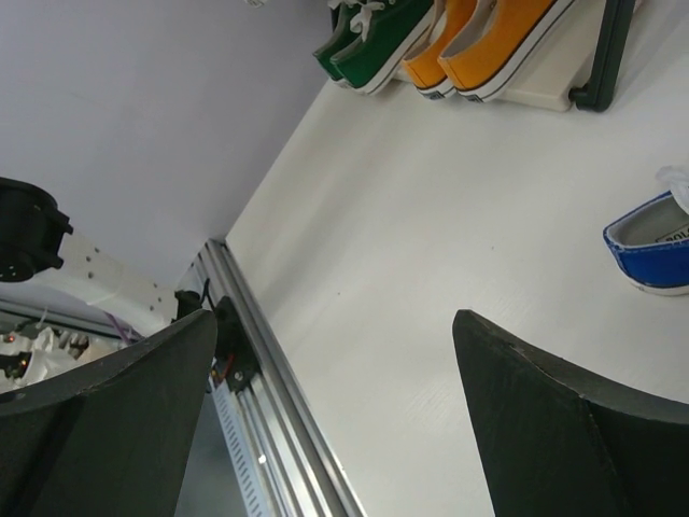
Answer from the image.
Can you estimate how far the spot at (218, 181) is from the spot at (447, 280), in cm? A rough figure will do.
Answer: About 59 centimeters
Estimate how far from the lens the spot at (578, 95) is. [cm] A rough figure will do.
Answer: About 41 centimeters
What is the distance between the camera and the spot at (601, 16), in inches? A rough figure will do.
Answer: About 16 inches
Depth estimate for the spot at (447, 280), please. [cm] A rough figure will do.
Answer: About 47 centimeters
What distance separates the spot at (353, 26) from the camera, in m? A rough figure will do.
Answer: About 0.62 meters
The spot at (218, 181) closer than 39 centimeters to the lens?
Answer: No
